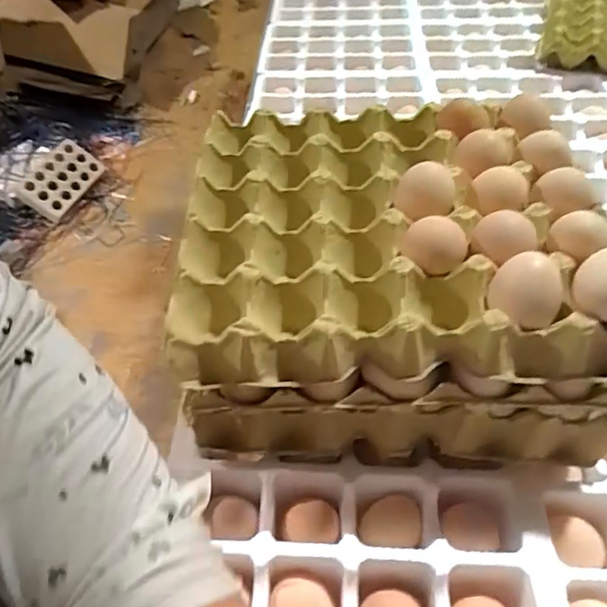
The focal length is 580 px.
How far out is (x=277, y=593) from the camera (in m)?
0.373

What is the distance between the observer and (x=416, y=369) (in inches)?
13.62

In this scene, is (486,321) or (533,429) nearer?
(486,321)

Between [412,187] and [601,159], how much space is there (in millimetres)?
392

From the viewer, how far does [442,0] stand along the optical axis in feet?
3.519

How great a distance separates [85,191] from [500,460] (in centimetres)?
212.9

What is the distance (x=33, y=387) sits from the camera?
9.71 inches

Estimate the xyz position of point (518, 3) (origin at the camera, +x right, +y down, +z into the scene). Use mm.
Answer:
(378, -528, 1029)

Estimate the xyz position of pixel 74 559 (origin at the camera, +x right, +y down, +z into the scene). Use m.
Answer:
(-0.091, 0.101, 0.225)

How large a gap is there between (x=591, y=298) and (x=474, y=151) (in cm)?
16.9

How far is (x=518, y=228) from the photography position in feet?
1.278

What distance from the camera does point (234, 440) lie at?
42.1cm

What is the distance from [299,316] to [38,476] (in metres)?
0.192

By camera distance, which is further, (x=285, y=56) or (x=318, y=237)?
(x=285, y=56)

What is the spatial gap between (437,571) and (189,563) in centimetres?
19.6

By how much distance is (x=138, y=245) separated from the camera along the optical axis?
2109mm

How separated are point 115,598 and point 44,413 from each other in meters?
0.081

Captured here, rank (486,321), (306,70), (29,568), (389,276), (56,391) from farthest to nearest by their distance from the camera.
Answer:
(306,70) > (389,276) > (486,321) > (56,391) > (29,568)

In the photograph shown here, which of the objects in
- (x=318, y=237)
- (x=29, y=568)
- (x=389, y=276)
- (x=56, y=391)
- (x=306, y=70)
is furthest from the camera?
(x=306, y=70)

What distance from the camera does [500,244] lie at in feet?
1.321

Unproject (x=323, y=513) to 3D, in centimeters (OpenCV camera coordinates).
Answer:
(1.5, 15.2, 41.5)

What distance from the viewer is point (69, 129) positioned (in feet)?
8.297

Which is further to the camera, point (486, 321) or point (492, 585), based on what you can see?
point (492, 585)
